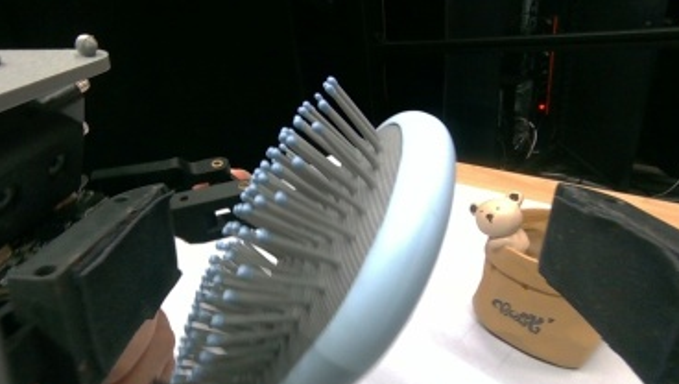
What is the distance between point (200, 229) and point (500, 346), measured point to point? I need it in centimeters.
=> 22.6
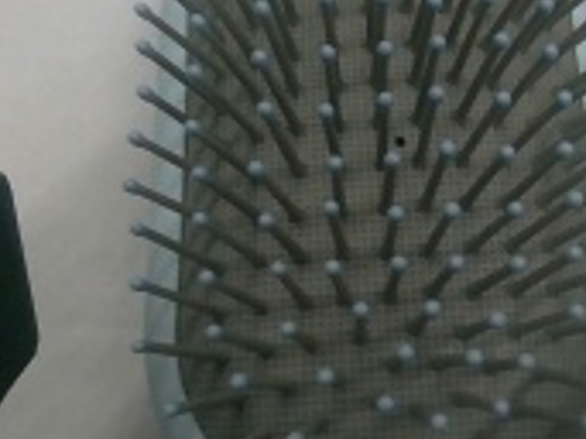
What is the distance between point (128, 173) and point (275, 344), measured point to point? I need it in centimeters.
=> 6.0
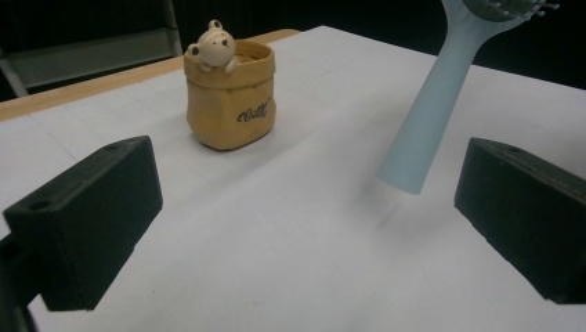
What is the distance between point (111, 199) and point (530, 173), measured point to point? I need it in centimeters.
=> 9.5
